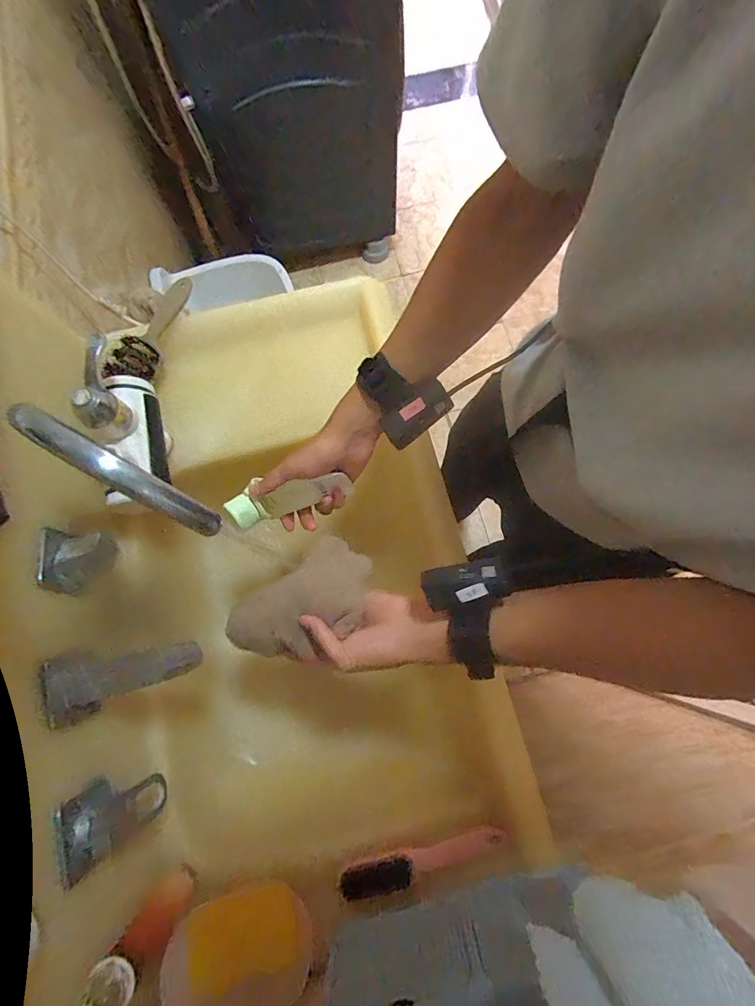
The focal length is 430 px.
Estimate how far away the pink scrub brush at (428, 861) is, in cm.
46.5
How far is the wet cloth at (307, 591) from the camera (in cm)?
46.1
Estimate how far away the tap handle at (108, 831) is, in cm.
41.0
